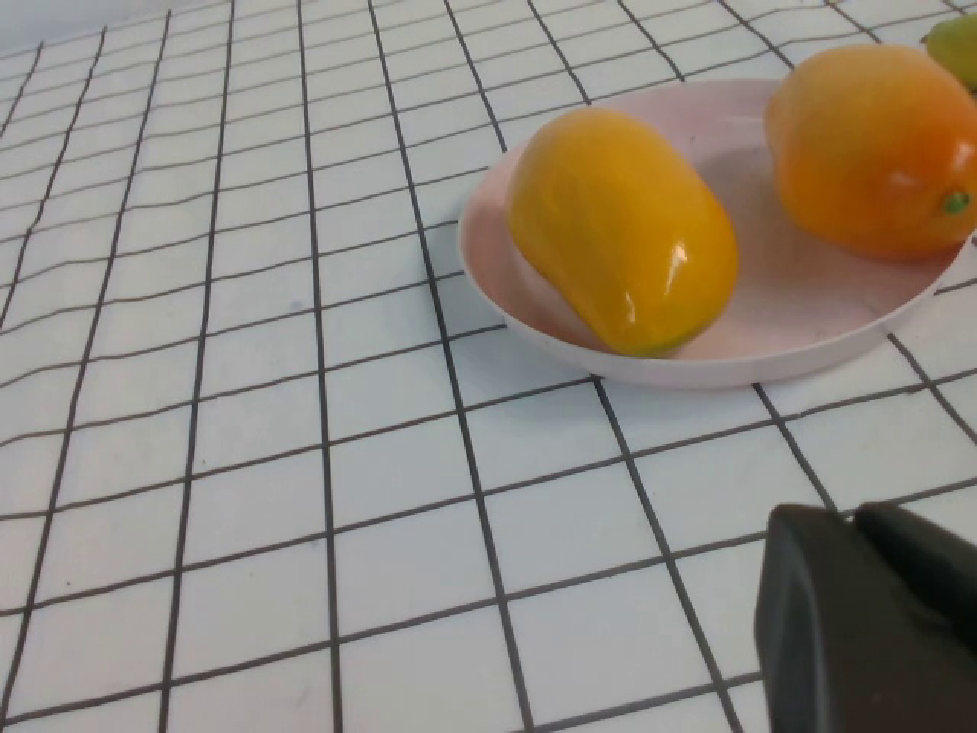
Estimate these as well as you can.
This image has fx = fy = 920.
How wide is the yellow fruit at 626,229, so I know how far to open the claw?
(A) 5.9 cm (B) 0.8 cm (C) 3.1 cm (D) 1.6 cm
(A)
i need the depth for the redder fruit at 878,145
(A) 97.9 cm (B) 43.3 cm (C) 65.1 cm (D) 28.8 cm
(D)
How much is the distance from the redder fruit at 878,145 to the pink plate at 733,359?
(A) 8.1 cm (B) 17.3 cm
(A)
